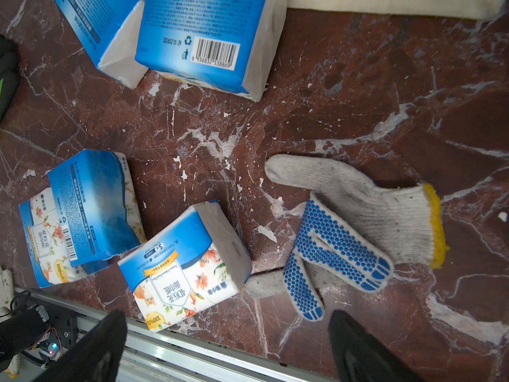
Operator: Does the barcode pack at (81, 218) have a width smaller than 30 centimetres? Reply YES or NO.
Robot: YES.
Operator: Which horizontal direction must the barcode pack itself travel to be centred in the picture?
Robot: Right.
